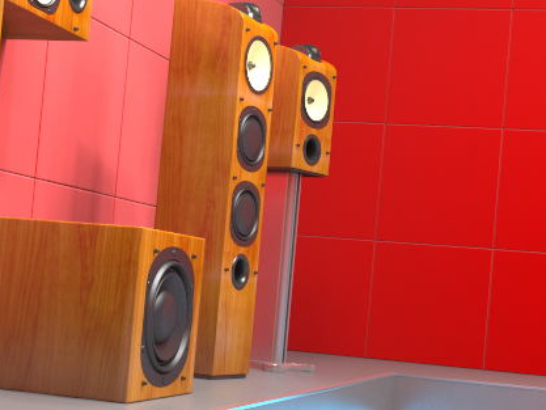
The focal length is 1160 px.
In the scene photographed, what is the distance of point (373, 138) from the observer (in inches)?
195

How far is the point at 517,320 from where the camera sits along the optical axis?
4.70m

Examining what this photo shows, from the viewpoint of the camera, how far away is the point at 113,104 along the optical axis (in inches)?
142

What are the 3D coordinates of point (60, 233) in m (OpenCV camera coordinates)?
(-0.44, 0.06, 2.42)

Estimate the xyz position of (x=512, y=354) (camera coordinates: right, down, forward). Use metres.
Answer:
(0.98, 0.61, 4.69)

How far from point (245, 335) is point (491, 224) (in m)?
1.83

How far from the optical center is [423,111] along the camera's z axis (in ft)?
16.1

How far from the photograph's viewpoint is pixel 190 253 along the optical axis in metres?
2.62

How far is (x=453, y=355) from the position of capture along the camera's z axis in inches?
188

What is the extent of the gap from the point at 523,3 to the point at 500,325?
4.39 ft

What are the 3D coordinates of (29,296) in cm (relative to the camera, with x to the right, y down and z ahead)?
(-51, 19, 243)

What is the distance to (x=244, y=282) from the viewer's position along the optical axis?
127 inches

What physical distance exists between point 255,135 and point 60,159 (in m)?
0.56

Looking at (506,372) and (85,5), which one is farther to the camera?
(506,372)

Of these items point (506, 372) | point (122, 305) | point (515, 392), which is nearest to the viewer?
point (122, 305)

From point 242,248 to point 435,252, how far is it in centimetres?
178

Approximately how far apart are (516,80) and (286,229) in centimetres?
156

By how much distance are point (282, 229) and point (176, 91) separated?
0.69 metres

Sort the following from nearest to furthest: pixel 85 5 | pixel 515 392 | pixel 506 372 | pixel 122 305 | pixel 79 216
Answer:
pixel 122 305 < pixel 85 5 < pixel 79 216 < pixel 515 392 < pixel 506 372

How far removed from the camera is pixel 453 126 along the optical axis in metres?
4.86

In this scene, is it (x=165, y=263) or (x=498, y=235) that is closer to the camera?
(x=165, y=263)

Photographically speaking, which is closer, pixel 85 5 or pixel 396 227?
pixel 85 5

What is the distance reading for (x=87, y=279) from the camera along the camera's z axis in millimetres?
2397
